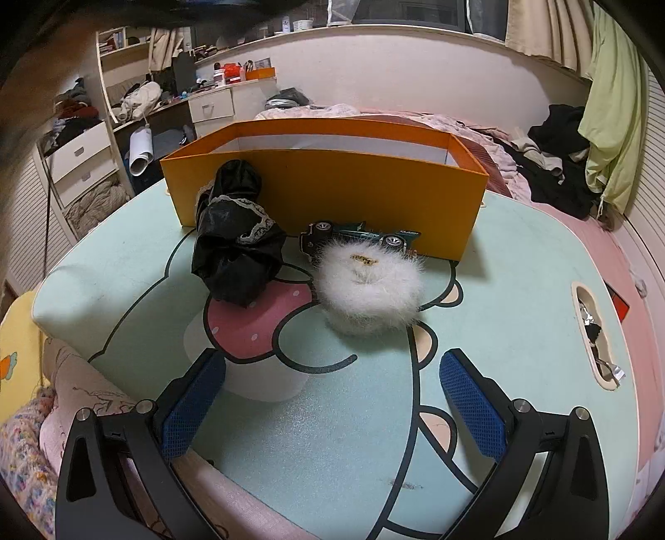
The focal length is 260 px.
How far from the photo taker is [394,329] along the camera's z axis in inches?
5.09

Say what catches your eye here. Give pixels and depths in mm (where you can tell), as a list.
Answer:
- mint table (499, 332): 123 mm
- orange box (324, 187): 150 mm
- white fluffy puff (370, 291): 116 mm
- green toy car (362, 235): 142 mm
- black lace-trimmed pouch (237, 241)

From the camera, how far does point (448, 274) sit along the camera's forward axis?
0.16m

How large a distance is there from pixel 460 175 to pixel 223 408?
17.4 centimetres

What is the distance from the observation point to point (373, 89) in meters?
1.12

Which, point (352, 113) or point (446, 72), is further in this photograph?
point (446, 72)

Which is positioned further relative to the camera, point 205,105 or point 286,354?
point 205,105

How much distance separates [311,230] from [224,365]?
0.09 meters

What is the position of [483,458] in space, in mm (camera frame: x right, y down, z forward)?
(67, 79, 76)

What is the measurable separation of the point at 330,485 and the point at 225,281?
108 millimetres

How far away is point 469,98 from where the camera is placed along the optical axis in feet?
3.09

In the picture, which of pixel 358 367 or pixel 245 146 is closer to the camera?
pixel 358 367

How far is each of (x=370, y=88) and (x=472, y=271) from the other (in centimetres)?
143.1

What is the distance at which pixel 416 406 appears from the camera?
99 mm

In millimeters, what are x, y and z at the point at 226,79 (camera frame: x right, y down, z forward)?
(-589, -1121, 1030)

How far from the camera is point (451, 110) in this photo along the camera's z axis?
3.394 feet

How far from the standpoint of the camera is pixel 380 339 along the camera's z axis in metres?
0.12

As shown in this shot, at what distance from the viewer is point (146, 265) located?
17.1cm
